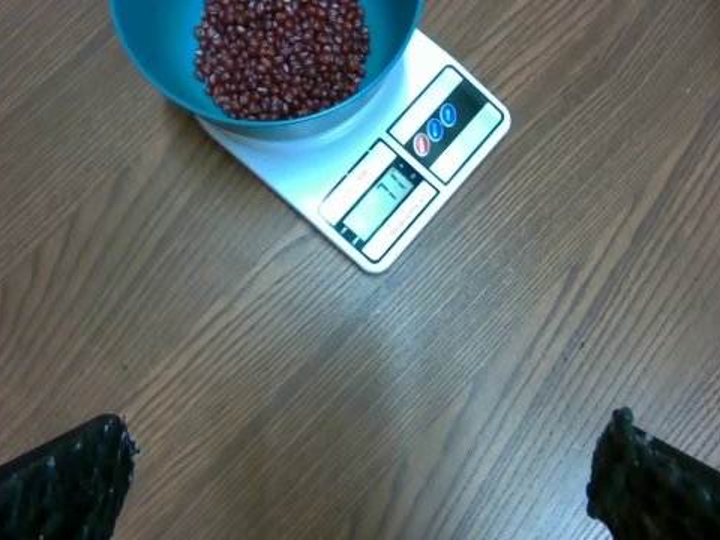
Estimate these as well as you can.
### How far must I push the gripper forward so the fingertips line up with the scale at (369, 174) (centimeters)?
25.3 cm

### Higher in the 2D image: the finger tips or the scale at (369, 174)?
the scale at (369, 174)

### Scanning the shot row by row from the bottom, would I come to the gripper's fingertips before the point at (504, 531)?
no

